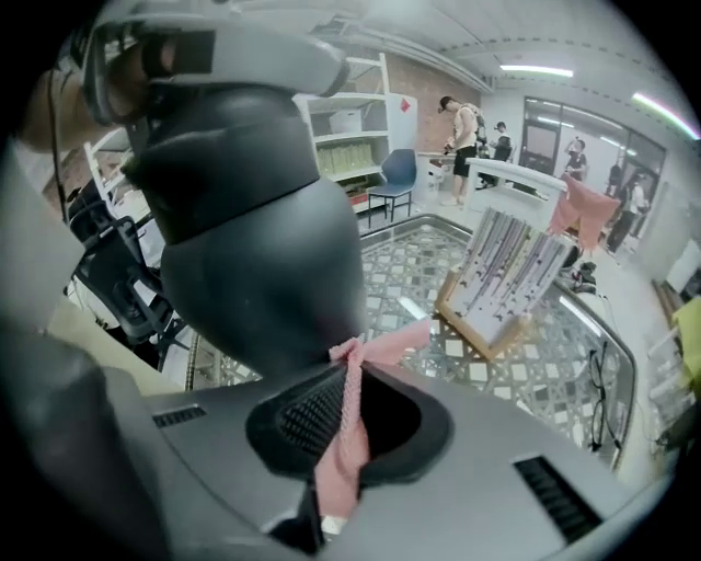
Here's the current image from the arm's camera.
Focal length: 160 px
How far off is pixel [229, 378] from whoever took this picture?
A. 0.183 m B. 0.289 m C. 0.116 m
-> A
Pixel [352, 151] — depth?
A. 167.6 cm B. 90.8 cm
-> A
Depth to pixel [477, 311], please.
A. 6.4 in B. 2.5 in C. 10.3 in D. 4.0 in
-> A
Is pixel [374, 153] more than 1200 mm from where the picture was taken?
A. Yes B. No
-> A
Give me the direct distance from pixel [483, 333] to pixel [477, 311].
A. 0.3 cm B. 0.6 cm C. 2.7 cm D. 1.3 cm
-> C
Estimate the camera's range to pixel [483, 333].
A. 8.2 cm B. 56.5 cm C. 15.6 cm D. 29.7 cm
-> C
